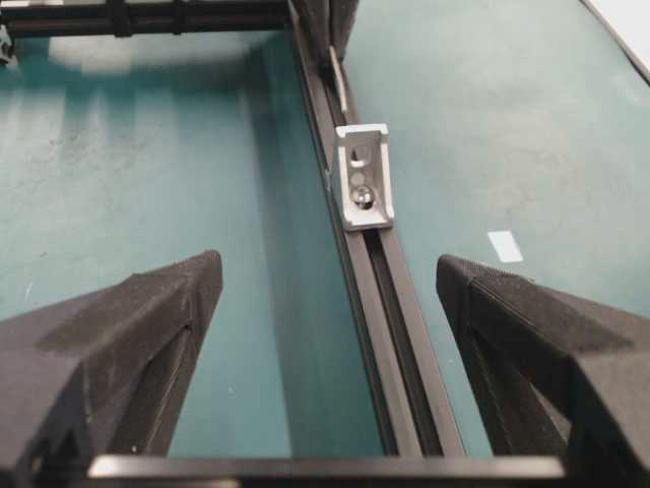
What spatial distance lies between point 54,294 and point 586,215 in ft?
0.781

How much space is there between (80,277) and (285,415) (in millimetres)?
103

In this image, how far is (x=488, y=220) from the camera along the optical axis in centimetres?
29.8

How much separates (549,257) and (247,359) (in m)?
0.140

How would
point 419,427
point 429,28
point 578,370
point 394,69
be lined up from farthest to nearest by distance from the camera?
point 429,28 → point 394,69 → point 419,427 → point 578,370

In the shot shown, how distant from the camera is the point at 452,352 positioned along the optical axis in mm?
249

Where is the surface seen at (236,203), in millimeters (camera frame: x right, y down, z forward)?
(-36, -16, 295)

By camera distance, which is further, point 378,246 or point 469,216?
point 469,216

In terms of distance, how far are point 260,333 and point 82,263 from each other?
8.1 cm

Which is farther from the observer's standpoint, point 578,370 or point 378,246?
point 378,246

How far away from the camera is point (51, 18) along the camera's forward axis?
1.112 ft

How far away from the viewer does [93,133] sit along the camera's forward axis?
32.1 centimetres

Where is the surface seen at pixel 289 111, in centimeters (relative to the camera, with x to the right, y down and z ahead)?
(-1.3, -6.8, 34.2)

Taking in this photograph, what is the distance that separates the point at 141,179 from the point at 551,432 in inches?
9.00

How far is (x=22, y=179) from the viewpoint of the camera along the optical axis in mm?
297

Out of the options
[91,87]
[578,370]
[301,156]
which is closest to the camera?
[578,370]

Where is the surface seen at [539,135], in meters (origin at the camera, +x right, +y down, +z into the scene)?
(0.119, -0.055, 0.341)

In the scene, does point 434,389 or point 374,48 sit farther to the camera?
point 374,48

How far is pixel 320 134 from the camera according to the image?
0.274 m

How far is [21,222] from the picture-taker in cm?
28.0

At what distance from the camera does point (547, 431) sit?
0.123 meters

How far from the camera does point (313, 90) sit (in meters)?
0.297

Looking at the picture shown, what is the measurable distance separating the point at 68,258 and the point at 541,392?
217mm
